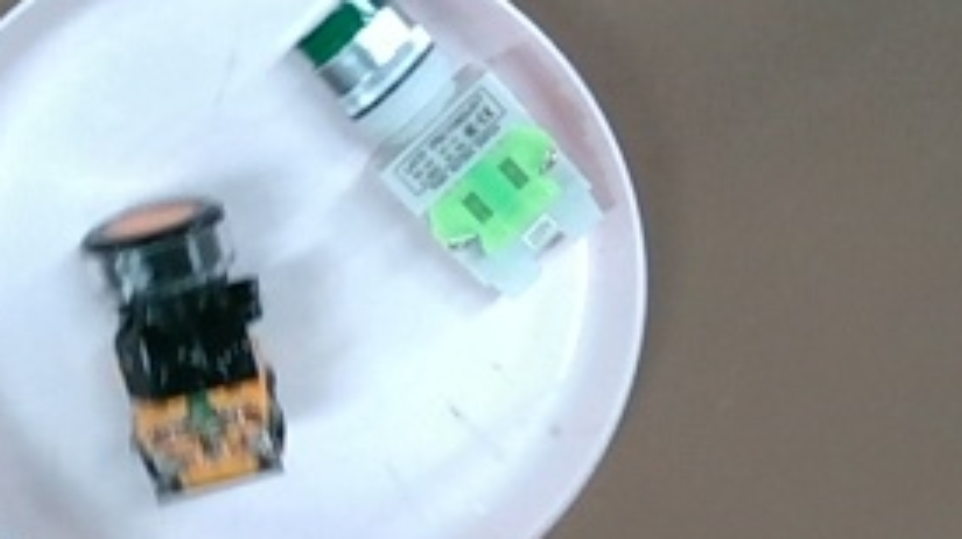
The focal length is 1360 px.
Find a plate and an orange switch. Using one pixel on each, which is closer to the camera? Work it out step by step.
Plate: pixel (379, 481), depth ≈ 36.7 cm
Orange switch: pixel (180, 348), depth ≈ 32.2 cm
Compare the depths: 32.2 < 36.7
Closer: orange switch
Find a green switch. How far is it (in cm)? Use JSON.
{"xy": [442, 138], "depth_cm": 31.7}
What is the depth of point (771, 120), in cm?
36.1
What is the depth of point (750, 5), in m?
0.351
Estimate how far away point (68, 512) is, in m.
0.350
